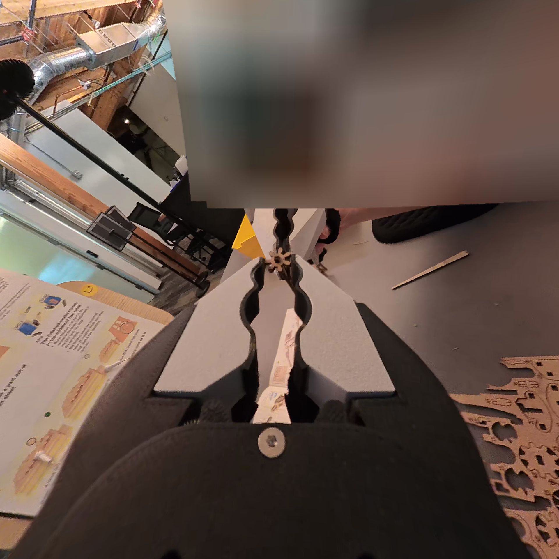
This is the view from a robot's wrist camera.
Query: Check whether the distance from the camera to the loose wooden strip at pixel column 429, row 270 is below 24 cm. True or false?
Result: False.
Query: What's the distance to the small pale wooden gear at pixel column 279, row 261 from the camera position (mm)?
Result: 150 mm.
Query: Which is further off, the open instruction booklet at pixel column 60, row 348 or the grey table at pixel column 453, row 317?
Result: The open instruction booklet.
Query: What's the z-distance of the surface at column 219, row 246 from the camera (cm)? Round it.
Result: 329 cm.
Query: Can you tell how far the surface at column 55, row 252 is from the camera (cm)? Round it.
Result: 341 cm.
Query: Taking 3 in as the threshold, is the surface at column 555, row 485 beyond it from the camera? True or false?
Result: True.
